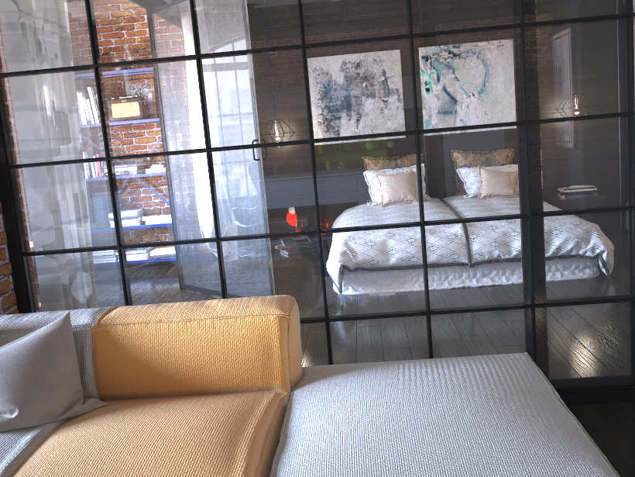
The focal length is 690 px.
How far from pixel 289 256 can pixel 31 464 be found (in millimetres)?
1316

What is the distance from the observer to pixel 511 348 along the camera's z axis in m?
2.88

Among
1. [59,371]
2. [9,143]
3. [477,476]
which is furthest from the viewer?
[9,143]

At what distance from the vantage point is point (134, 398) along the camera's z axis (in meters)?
2.41

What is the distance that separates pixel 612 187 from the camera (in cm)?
275

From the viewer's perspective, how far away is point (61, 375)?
224 cm

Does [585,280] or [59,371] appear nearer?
[59,371]

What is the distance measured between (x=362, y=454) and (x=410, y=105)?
1.47 meters

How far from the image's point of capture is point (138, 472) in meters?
1.78

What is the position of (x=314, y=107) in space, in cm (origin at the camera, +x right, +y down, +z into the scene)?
(-1, -53, 277)

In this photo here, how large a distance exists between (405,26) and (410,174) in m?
0.58

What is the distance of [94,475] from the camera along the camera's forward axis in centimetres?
179

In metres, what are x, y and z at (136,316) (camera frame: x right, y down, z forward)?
(-0.64, 0.28, 2.45)

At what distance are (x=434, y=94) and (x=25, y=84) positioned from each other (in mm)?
1670

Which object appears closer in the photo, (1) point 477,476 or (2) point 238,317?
(1) point 477,476

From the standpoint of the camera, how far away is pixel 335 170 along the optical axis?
9.21 feet

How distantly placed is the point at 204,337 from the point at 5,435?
670mm

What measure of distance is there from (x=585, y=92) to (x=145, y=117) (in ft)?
5.80

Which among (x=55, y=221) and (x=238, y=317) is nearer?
(x=238, y=317)

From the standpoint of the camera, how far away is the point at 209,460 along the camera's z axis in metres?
1.82

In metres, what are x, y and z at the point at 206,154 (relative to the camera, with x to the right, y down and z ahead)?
(-0.46, -0.34, 2.83)

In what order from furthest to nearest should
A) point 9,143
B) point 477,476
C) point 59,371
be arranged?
1. point 9,143
2. point 59,371
3. point 477,476

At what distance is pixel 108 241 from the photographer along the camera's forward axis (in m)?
2.91
